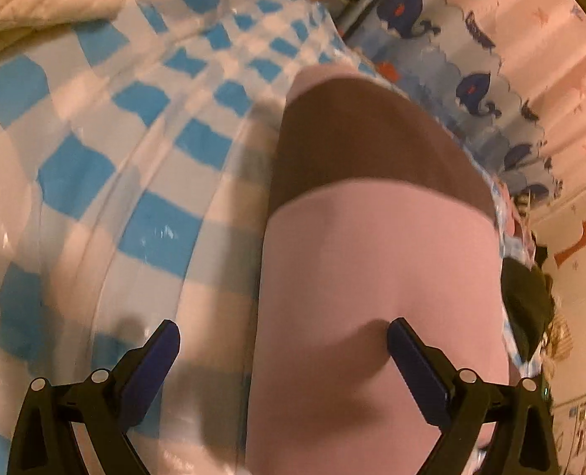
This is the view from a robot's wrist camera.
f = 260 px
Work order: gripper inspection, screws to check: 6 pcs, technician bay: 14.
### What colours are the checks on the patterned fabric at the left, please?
Blue and white

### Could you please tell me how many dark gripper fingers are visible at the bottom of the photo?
There are two dark gripper fingers.

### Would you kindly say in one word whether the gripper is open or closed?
Open

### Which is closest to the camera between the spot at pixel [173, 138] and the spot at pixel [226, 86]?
the spot at pixel [173, 138]

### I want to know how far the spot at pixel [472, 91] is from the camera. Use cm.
75.6 centimetres

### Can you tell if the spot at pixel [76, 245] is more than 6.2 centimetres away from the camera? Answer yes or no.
yes

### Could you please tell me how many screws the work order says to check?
6 pcs

